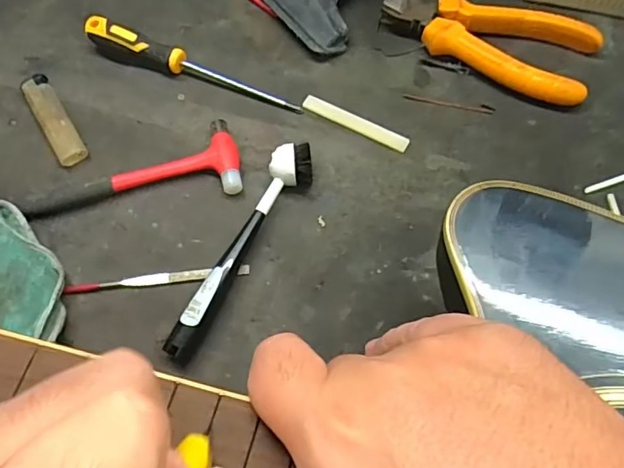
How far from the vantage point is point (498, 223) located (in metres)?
0.22

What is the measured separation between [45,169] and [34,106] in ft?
0.17

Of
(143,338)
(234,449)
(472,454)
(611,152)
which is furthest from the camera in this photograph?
(611,152)

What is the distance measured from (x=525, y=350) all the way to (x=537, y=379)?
0.037 feet

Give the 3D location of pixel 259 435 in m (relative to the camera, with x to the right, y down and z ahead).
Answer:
(-0.019, 0.071, 0.185)

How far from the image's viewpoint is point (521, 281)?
0.21 metres

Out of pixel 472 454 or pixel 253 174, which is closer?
pixel 472 454

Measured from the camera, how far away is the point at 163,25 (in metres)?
0.42

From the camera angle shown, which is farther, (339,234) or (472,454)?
(339,234)

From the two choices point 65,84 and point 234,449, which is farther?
point 65,84

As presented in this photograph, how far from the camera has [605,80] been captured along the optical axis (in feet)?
1.24

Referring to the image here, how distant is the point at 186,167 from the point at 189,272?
74mm

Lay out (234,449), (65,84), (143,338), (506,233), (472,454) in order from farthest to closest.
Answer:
(65,84) → (143,338) → (506,233) → (234,449) → (472,454)

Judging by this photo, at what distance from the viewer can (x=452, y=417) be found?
0.15 metres

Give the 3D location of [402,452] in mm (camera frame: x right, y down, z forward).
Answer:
(25, 60, 144)

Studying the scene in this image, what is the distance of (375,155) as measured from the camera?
1.181 ft

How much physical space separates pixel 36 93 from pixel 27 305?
0.543 feet

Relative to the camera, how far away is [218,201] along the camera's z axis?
0.35 metres

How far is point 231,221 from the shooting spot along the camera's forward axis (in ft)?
1.13

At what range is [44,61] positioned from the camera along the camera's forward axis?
40.6 cm

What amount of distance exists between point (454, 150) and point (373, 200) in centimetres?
6.8

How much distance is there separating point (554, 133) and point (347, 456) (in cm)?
29.4

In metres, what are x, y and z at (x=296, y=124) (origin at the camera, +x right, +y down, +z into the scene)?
(-0.011, -0.078, 0.375)
